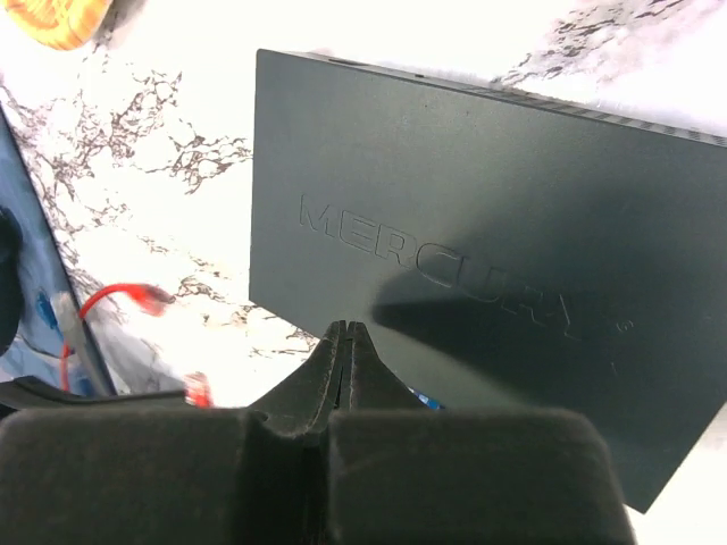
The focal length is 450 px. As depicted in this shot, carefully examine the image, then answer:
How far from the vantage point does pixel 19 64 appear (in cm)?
28.6

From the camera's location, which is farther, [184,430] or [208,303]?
[208,303]

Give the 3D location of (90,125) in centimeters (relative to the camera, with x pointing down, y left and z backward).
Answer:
(-9.0, 16.6, -26.4)

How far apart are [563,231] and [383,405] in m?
0.065

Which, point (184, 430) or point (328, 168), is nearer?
point (184, 430)

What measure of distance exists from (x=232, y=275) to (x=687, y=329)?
0.650ft

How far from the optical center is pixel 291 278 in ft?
0.569

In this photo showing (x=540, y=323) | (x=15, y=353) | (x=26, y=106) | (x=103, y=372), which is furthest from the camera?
(x=15, y=353)

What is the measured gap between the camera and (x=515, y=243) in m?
0.118

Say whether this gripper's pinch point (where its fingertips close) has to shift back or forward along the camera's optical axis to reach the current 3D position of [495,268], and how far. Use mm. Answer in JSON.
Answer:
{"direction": "back", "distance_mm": 25}

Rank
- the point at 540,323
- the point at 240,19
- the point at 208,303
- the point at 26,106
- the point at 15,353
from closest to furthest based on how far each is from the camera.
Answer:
the point at 540,323, the point at 240,19, the point at 208,303, the point at 26,106, the point at 15,353

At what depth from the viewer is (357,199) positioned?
0.143 meters

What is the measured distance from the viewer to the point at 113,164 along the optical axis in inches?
10.41

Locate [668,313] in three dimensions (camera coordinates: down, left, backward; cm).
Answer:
(0.9, -7.0, -10.2)

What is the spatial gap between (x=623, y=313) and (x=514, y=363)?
34 mm

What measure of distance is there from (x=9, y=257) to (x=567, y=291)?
0.435 meters

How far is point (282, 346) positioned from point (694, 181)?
0.621 ft

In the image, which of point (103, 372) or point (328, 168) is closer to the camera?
point (328, 168)

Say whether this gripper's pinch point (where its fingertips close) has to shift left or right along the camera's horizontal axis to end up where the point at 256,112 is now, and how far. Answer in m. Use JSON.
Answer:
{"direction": "left", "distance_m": 0.033}

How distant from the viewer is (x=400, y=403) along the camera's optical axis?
81 mm

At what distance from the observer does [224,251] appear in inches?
9.17

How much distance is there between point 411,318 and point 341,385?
2.28 inches

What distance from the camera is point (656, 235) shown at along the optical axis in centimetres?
9.9

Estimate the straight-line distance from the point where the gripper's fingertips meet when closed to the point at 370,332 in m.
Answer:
0.012

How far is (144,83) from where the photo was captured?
0.223m

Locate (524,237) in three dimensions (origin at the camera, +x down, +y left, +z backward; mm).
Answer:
(-10, -41, -117)

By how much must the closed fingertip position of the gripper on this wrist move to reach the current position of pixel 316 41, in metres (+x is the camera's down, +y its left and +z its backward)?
(-0.105, 0.012, -0.013)
